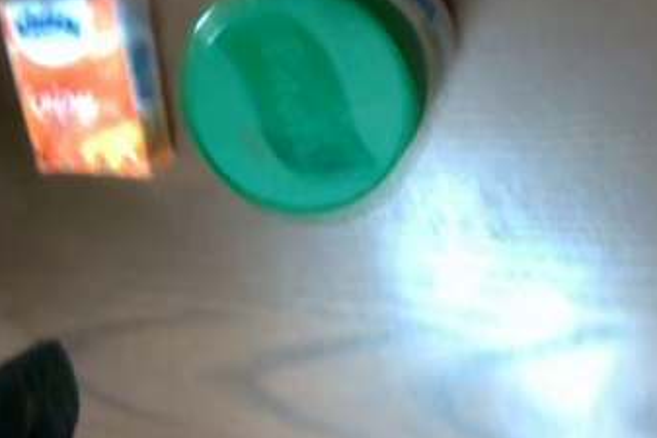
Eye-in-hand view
For this image, determine the depth of the green-lidded container @ (318, 45). Use centimetres. Spell it out.
Answer:
sixteen centimetres
What two moves in the plane normal to the approach direction would put the TCP in line with the green-lidded container @ (318, 45) (centimetres)? Spell it out.
Answer:
two centimetres left, then three centimetres up
